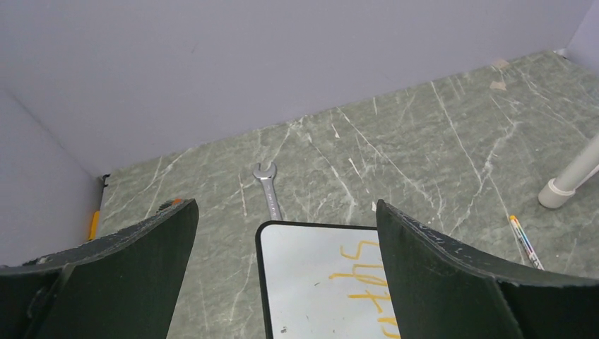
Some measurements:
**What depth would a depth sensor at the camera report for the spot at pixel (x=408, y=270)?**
Depth: 0.104 meters.

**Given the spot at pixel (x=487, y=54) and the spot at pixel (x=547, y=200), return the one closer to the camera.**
The spot at pixel (x=547, y=200) is nearer the lens.

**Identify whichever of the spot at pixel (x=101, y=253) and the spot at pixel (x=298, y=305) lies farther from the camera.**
The spot at pixel (x=298, y=305) is the farther one.

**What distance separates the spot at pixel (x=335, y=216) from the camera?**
That's 0.533 meters.

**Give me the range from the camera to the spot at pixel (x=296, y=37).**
Somewhere near 0.575 meters.

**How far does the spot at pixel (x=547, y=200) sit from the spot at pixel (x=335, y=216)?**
Close to 0.336 meters.

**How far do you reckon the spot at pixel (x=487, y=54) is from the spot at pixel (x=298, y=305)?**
I get 0.752 meters.

